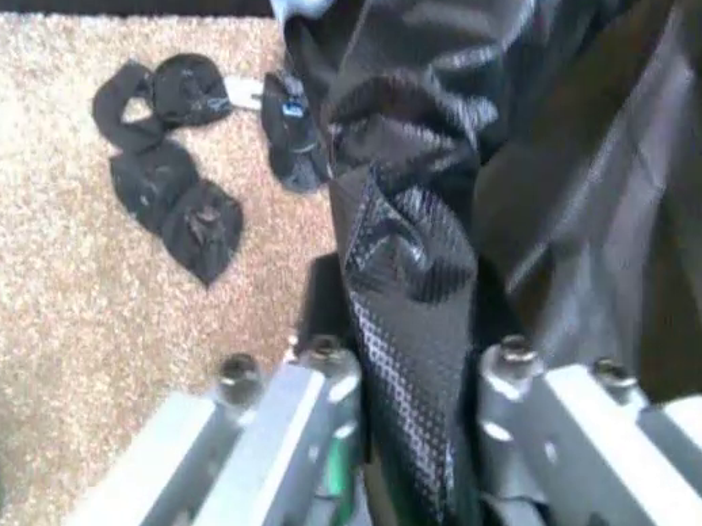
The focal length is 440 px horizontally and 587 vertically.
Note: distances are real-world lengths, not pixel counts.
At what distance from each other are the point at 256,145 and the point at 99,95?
0.132m

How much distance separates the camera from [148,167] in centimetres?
36.3

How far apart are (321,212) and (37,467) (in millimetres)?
252

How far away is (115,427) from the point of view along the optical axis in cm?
30.5

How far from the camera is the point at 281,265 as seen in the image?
38.2 centimetres

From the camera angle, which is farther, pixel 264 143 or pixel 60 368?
pixel 264 143

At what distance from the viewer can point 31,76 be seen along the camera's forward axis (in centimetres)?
35.1

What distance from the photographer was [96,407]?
0.305 m

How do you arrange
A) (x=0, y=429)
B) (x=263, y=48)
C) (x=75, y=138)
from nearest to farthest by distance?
(x=0, y=429) < (x=75, y=138) < (x=263, y=48)

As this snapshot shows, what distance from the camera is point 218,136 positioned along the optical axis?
15.54 inches

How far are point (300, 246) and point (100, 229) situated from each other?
15.7 centimetres

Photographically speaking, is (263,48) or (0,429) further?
(263,48)

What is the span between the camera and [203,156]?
1.262 feet

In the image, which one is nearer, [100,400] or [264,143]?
[100,400]

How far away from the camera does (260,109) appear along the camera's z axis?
416mm

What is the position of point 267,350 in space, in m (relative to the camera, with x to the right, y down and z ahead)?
(-0.067, 0.053, 0.357)

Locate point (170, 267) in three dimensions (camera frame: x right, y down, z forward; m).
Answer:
(-0.142, 0.003, 0.349)

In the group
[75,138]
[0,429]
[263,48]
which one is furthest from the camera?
[263,48]

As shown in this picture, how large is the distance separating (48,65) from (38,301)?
5.96 inches

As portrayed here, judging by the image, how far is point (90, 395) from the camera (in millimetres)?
306

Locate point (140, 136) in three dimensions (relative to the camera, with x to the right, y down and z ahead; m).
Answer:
(-0.176, -0.080, 0.369)

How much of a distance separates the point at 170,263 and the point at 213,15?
0.644 ft

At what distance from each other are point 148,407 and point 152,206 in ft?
0.390
